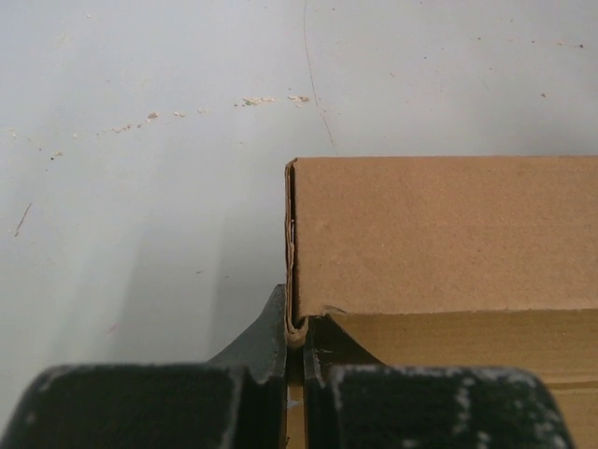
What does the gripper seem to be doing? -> It seems to be gripping or handling part of a brown cardboard box.
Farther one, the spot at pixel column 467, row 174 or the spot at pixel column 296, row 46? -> the spot at pixel column 296, row 46
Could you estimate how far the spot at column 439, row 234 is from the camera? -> Roughly 10.7 centimetres.
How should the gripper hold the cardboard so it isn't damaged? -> Gently, without crushing or bending it
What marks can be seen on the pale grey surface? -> It has scattered brownish specks, chips and a few thin scratch-like lines.
